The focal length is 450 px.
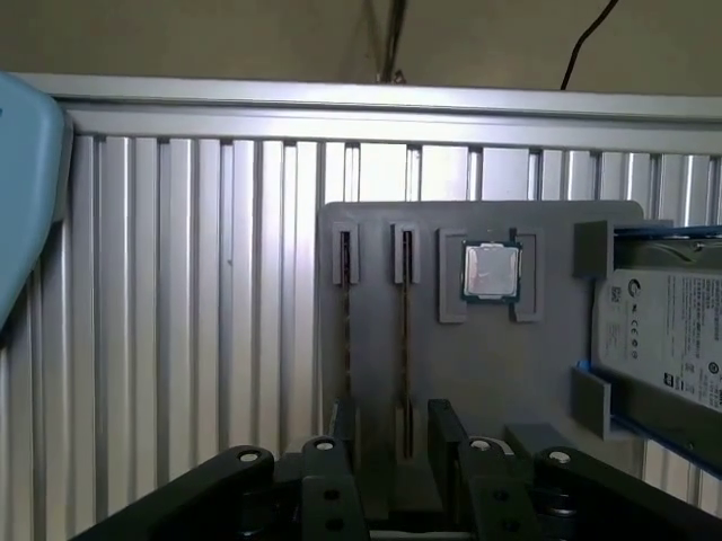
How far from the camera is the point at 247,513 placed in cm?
10.1

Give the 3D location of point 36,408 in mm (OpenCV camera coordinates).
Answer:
(-208, 85, 282)

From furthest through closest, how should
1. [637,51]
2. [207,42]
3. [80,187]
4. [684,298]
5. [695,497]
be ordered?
[637,51], [207,42], [695,497], [80,187], [684,298]

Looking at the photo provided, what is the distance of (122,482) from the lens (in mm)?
286

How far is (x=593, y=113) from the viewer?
0.925 feet

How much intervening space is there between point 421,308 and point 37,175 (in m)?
0.233

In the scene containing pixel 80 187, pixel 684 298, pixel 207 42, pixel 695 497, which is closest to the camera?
pixel 684 298

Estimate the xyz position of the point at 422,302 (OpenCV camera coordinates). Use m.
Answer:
(0.038, 0.017, 0.279)

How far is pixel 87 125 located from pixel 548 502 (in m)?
0.311

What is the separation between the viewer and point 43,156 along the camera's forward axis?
9.65 inches

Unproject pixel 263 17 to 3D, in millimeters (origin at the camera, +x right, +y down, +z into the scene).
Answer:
(-202, -530, 908)

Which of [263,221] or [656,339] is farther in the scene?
[263,221]

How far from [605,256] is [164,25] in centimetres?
98.5

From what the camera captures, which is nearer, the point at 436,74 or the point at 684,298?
the point at 684,298

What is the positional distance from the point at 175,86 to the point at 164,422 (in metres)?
0.212

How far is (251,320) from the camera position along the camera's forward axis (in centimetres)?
28.3

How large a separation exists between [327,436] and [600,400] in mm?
200

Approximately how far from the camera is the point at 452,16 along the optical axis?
941 millimetres

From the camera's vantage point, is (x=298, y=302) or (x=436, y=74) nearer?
(x=298, y=302)

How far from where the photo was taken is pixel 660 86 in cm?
97.5

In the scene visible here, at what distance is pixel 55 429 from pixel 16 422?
25 mm

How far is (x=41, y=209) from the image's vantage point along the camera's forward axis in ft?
0.812

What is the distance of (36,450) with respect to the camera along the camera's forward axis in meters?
0.283
